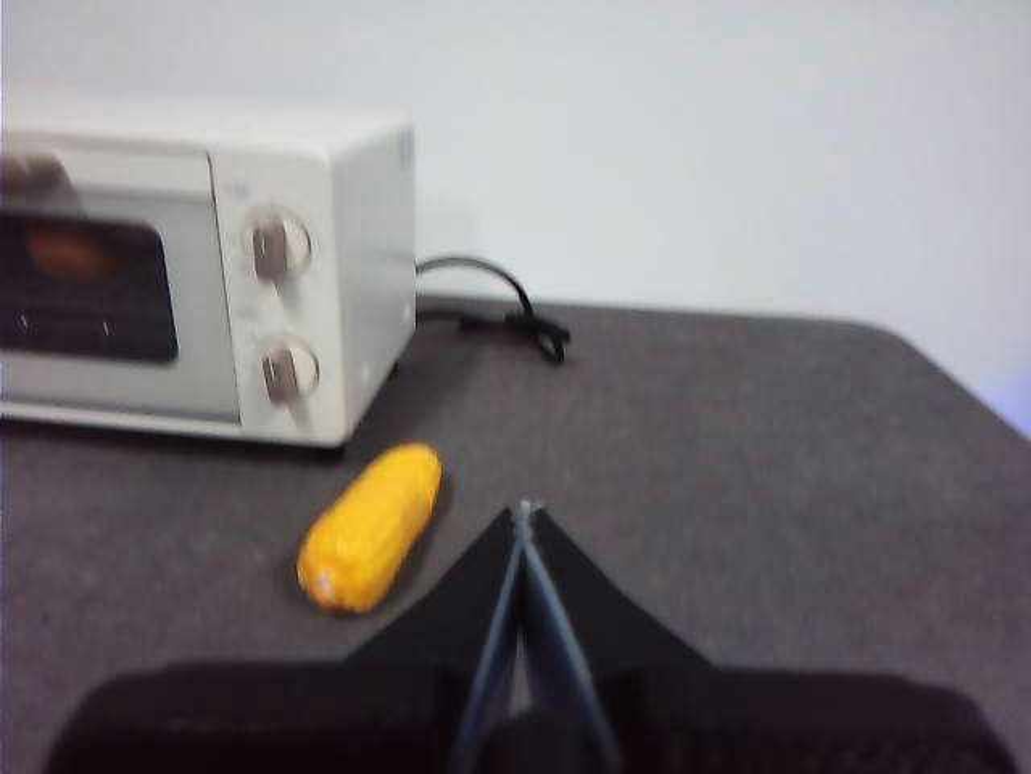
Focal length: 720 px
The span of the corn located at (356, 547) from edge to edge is 0.044 m.
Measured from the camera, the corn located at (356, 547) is 0.343 m away.
